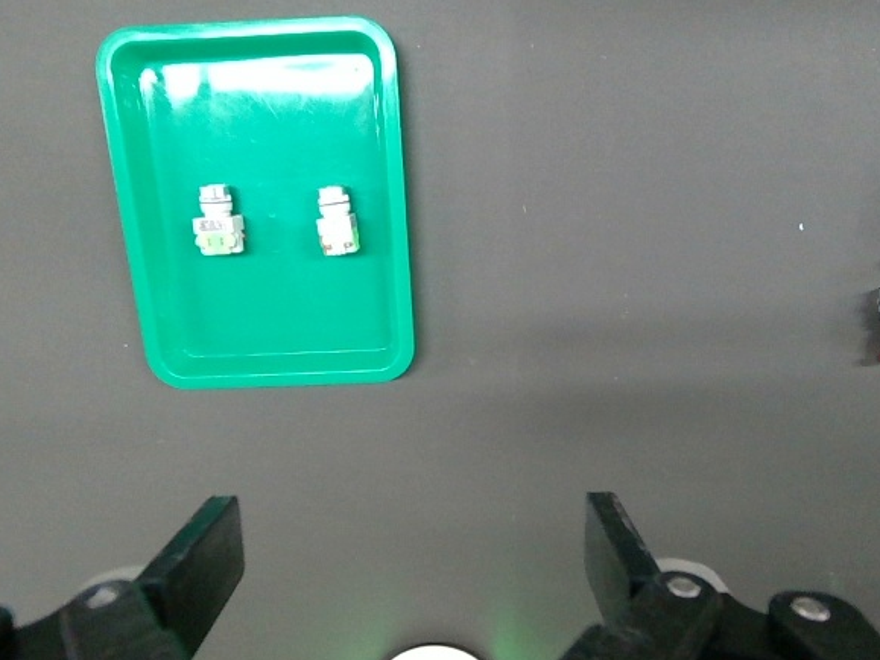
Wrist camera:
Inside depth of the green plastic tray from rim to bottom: 29 mm
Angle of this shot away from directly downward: 16 degrees
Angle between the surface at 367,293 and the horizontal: 1 degree
